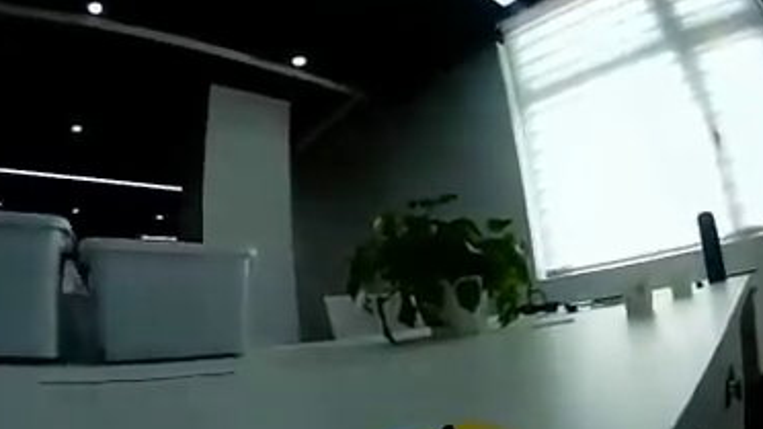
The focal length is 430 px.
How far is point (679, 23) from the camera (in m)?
1.977
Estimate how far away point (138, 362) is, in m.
0.657
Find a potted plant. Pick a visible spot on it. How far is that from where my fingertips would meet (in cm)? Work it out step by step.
Where the fingertips would meet: at (434, 375), depth ≈ 12.4 cm
Potted plant: at (446, 267), depth ≈ 89.5 cm
Ahead = object depth − fingertip depth = 89.5 − 12.4 = 77.1 cm
Right of the fingertips ≈ 0.8 cm
Down from the fingertips ≈ 7.2 cm
Total distance = √(ahead² + right² + down²) = √(77.1² + 0.8² + 7.2²) = 77.4 cm
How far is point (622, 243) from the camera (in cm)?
210.0
